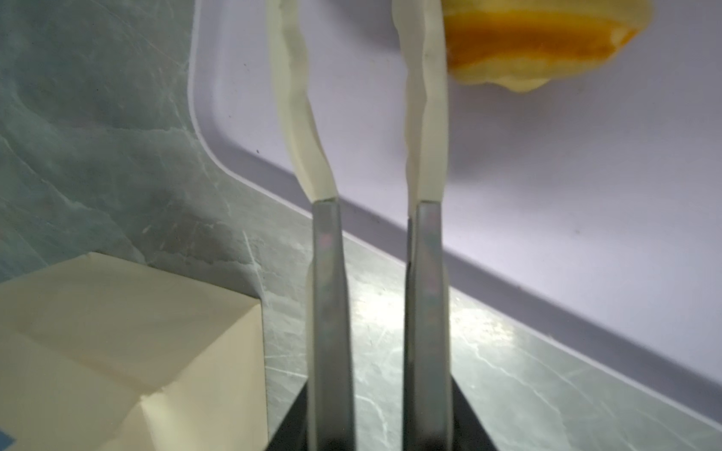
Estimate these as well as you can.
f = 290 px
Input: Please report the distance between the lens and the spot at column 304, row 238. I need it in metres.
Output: about 0.171 m
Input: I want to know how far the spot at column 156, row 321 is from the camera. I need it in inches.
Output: about 6.9 in
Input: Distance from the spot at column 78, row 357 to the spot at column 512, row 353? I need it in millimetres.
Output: about 212 mm
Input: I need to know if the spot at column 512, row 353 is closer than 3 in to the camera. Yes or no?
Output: no
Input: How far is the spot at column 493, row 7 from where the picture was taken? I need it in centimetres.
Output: about 8.6 cm
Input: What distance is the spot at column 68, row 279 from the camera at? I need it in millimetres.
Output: about 203 mm
